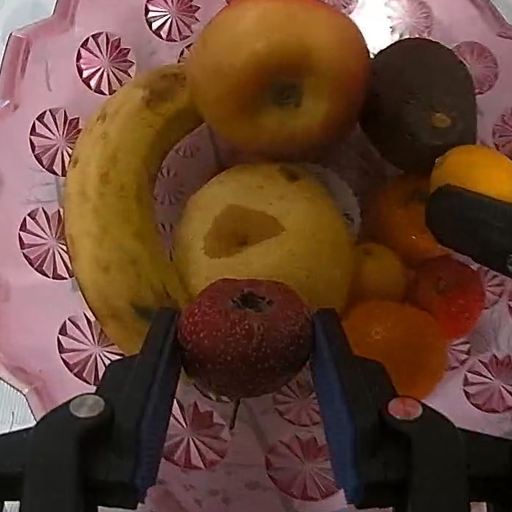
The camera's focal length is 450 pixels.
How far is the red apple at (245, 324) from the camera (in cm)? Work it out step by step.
Real span ≈ 3.0 cm
Endpoints: (245, 280), (245, 398)
Span in pixels = 398 - 280 = 118 px
Distance from the camera = focal length * real span / span in pixels = 450 * 3.0 / 118 = 11.4 cm
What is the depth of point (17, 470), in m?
0.06
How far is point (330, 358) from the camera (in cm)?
9.6
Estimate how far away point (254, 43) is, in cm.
13.6
